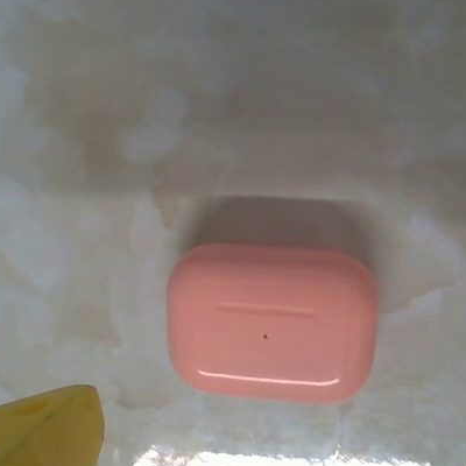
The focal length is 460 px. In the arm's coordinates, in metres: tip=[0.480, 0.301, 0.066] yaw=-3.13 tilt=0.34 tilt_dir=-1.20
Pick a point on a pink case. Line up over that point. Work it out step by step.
Pink case: pixel (272, 324)
Where the gripper would land: (302, 348)
Error right in the picture ≈ -0.009 m
Error up in the picture ≈ 0.006 m
Picture right, in the arm's axes = (cos(yaw), sin(yaw)) = (cos(-3.13), sin(-3.13)) = (-1.000, -0.012)
Picture up, in the arm's axes = (-sin(yaw), cos(yaw)) = (0.012, -1.000)
Move = error right * picture right + error up * picture up = -0.009 * (-1.000, -0.012) + 0.006 * (0.012, -1.000) = (0.009, -0.006) m
Target = tip + move = (0.480, 0.301) + (0.009, -0.006) = (0.489, 0.295) m
Length of the move = sqrt(0.009^2 + (-0.006)^2) = 0.011 m
Already lined up (within 0.02 m)? 0.011 < 0.02, so yes
